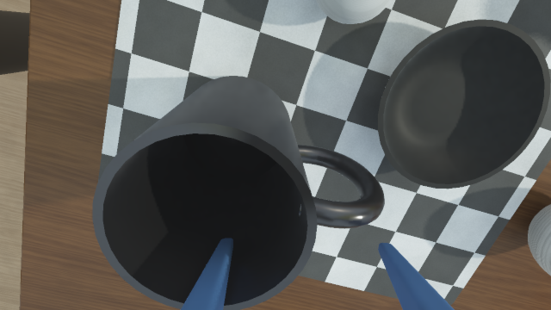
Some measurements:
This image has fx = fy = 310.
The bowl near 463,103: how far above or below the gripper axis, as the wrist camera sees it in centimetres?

4.2 cm up

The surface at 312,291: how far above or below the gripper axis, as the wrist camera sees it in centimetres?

10.4 cm down

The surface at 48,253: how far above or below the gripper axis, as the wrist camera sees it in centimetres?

6.4 cm down

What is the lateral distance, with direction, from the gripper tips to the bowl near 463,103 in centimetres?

9.9 cm to the right

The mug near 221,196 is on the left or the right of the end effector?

left

